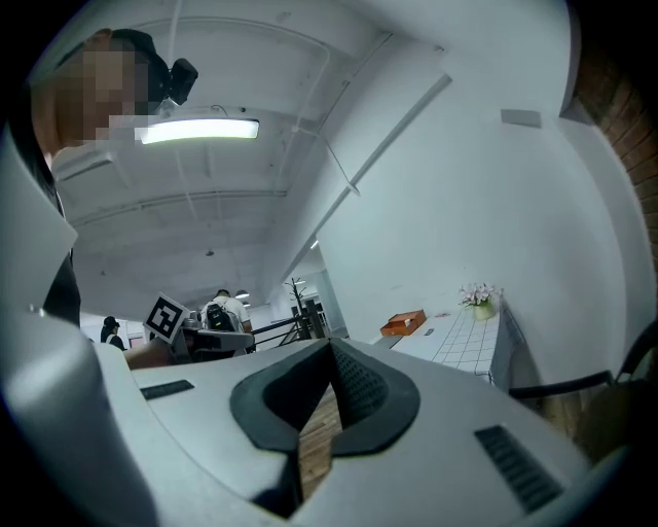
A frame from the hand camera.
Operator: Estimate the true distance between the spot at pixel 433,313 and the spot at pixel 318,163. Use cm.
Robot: Around 215.7 cm.
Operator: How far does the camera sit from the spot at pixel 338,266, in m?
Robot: I'd say 1.963 m.
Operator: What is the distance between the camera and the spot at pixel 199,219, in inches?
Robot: Its depth is about 108.4 in.
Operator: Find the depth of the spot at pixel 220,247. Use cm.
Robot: I'd say 384.1 cm.
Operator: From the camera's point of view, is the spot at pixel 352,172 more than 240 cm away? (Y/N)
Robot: N
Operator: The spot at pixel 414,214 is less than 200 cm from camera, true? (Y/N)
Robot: Y
